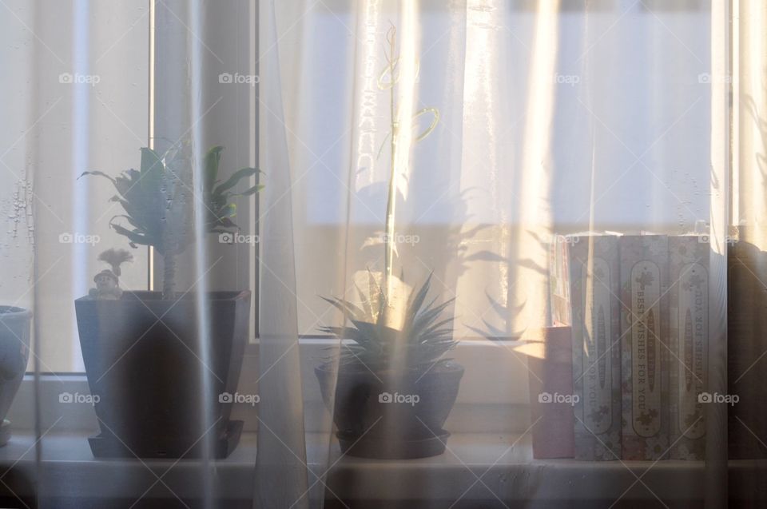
Operator: For the pink box, is its width over 7 centimeters?
Robot: No
Operator: What would you say the width of the potted plant at x=391, y=346 is, in cm? Leave out the unit.
Robot: 13.2
Operator: Give me a length estimate for the book at x=645, y=347. Give it in cm. Leave out the unit.
Robot: 22.3
Operator: Can you tell how far the potted plant at x=391, y=346 is from the camera, in cm? Leave out the unit.
Robot: 116.0
